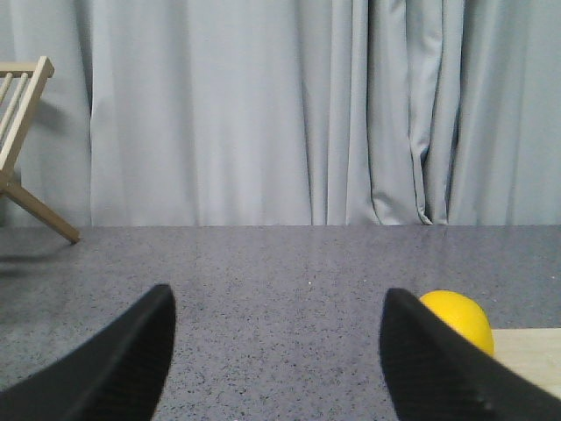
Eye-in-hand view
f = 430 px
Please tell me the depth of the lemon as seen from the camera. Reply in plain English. From where the picture was taken, the lemon is about 13.4 in away.
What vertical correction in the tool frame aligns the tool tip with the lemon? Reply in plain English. Looking through the wrist camera, the vertical separation between the gripper's forward line and the lemon is 5.5 in down.
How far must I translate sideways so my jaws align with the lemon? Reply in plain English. The TCP must translate sideways to align with the lemon, by 5.6 in right.
